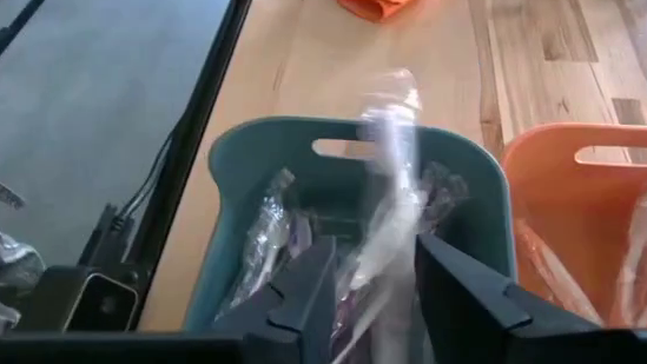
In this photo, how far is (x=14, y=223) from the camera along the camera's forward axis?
1241 mm

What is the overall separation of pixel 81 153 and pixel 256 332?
154.2 centimetres

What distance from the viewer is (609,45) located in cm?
31.6

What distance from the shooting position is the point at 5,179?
133.2 cm

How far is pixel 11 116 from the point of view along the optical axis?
1.480 metres

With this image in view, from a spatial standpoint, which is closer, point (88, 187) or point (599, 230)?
point (599, 230)

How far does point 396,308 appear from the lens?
18.1 cm

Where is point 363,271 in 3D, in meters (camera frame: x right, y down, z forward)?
(0.019, 0.042, 0.180)

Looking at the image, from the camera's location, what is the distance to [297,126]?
0.205 meters

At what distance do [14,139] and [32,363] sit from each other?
176.3 cm

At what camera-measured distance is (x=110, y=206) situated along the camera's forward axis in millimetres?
232

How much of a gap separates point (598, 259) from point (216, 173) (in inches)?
8.76

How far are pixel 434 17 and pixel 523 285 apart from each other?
25.5cm

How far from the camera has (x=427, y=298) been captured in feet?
0.303

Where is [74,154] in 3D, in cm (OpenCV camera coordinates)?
(-85.5, -9.3, 135.6)

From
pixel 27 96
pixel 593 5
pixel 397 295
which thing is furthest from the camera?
pixel 27 96

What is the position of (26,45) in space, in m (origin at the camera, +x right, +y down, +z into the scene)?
(-1.268, -0.584, 1.692)

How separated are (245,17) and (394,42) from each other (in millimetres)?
147

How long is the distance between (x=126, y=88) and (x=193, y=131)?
1401 mm

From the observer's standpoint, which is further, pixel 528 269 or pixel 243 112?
pixel 243 112

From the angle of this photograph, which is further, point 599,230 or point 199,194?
point 199,194

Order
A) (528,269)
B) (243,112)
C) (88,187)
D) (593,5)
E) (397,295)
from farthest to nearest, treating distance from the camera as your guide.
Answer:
(88,187) > (593,5) > (243,112) > (528,269) > (397,295)

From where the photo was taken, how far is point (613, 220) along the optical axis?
224 millimetres
